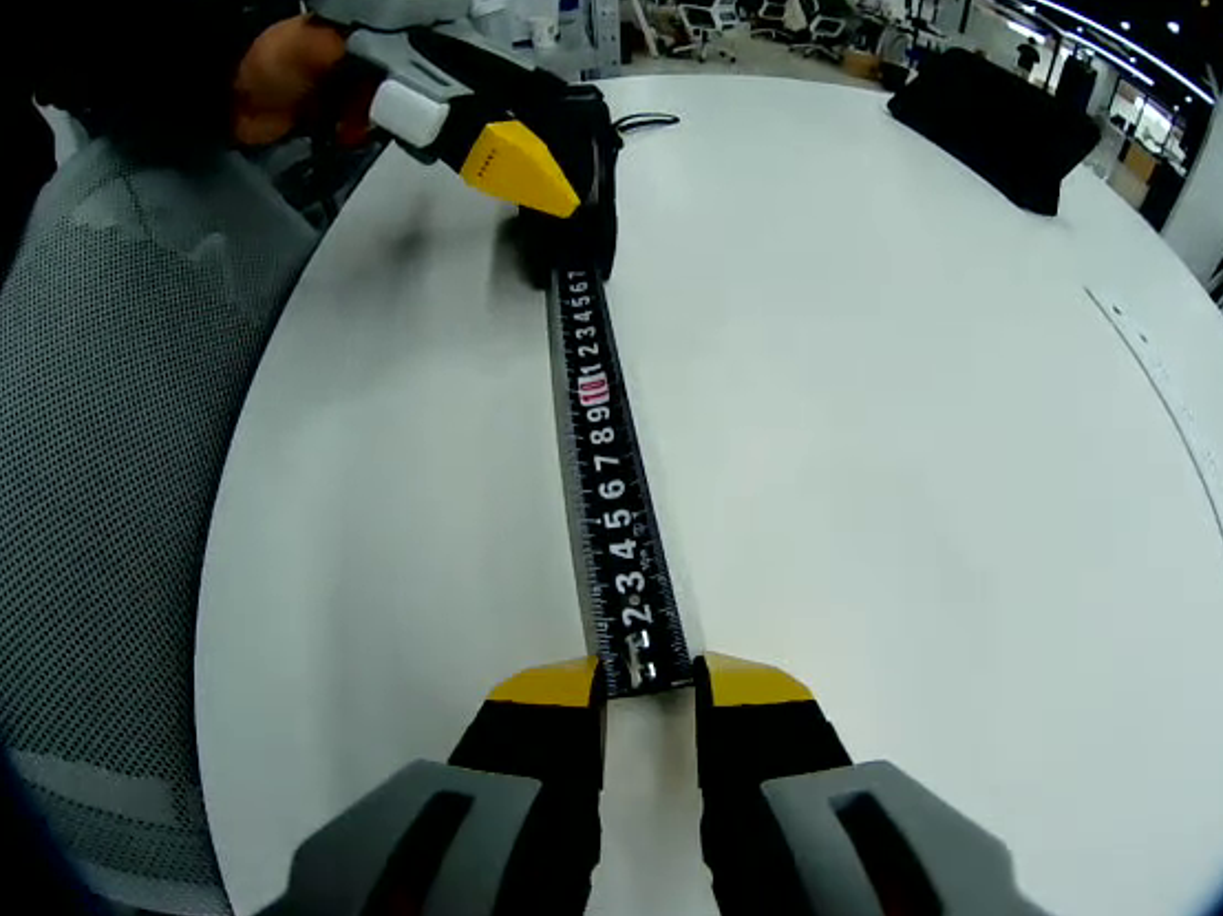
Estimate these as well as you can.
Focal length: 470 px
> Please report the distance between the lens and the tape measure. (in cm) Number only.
12.9
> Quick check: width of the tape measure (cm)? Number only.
2.5
